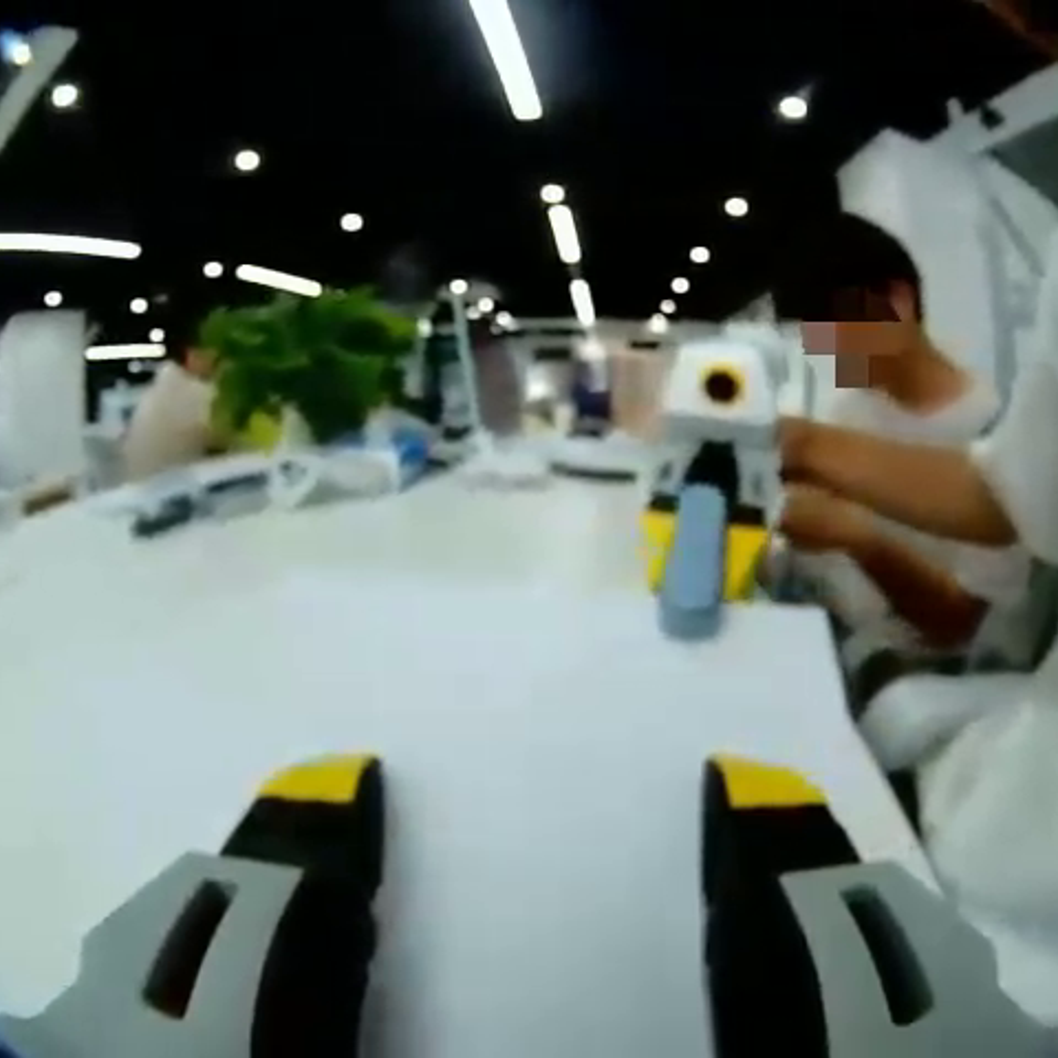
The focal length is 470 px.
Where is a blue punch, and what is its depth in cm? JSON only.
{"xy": [688, 596], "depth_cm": 18.4}
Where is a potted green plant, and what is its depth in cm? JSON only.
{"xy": [318, 358], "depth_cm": 44.4}
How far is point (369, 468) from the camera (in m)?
0.501
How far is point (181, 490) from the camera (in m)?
0.415
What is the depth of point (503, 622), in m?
0.218
